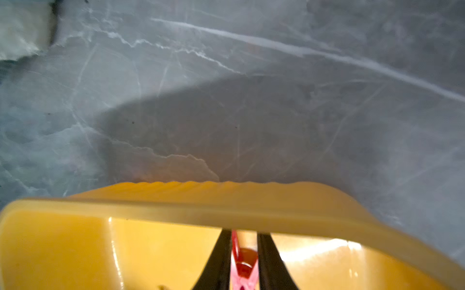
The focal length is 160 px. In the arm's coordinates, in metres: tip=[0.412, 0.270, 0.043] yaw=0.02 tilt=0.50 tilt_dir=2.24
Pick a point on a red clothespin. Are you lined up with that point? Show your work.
Red clothespin: at (242, 266)
Spot straight below the gripper: (240, 233)
Offset right in the picture ≈ -0.006 m
Offset up in the picture ≈ -0.040 m
Picture right, in the arm's axes = (cos(yaw), sin(yaw)) = (cos(0.02), sin(0.02)) = (1.000, 0.020)
Picture up, in the arm's axes = (-sin(yaw), cos(yaw)) = (-0.020, 1.000)
Move = offset right × picture right + offset up × picture up = -0.006 × (1.000, 0.020) + (-0.040) × (-0.020, 1.000) = (-0.005, -0.040) m
Goal = tip + move = (0.412, 0.270) + (-0.005, -0.040) = (0.407, 0.230) m
Distance to move = √((-0.005)² + (-0.040)²) = 0.040 m
Lined up (within 0.02 m)? 0.040 ≥ 0.02, so no
